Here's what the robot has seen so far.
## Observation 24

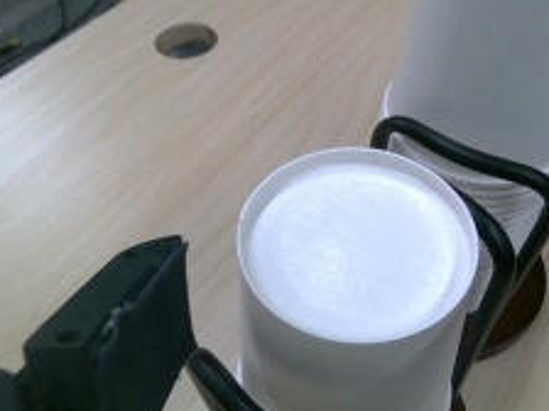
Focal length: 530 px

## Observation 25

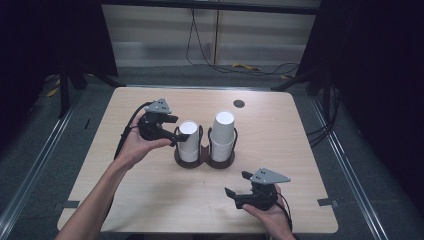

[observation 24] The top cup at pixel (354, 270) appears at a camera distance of 11.2 centimetres.
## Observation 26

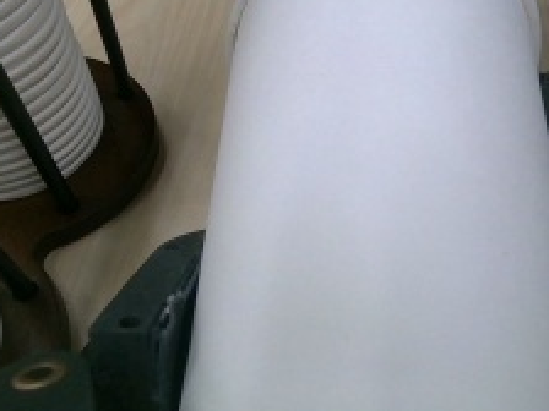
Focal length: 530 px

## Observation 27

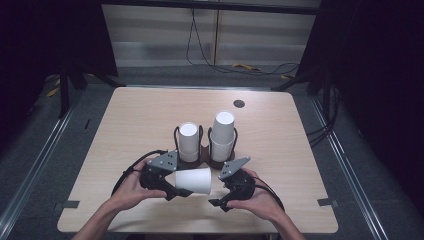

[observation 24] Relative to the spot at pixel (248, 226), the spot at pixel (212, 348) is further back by 14.4 centimetres.
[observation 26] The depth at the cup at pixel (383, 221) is 6.4 centimetres.
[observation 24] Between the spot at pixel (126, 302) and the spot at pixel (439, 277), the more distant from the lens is the spot at pixel (439, 277).
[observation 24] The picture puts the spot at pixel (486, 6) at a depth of 14.4 centimetres.
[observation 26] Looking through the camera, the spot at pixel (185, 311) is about 7.9 centimetres away.
